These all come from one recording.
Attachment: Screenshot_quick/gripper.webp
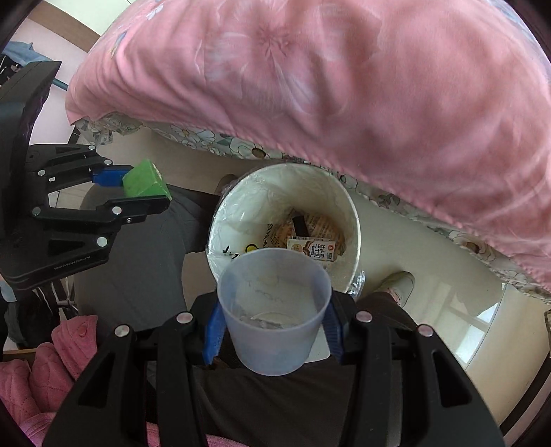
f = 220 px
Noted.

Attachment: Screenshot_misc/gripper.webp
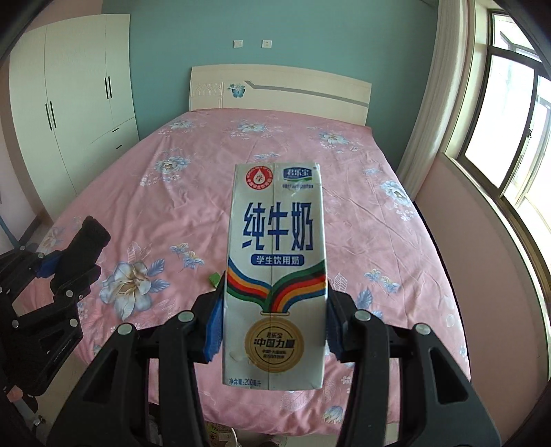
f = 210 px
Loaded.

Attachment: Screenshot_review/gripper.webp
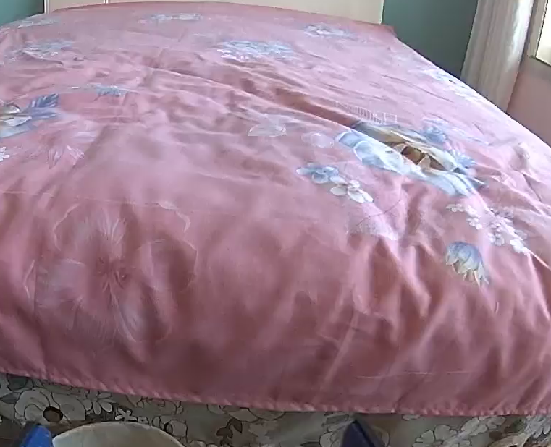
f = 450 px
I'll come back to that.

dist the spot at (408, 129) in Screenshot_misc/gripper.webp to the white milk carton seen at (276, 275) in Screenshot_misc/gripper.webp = 240 centimeters.
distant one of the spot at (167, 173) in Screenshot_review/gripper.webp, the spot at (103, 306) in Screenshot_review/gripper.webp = The spot at (167, 173) in Screenshot_review/gripper.webp.
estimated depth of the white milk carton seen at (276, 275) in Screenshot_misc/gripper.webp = 10 centimeters.
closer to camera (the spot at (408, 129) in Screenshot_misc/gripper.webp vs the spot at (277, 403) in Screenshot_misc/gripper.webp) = The spot at (277, 403) in Screenshot_misc/gripper.webp.
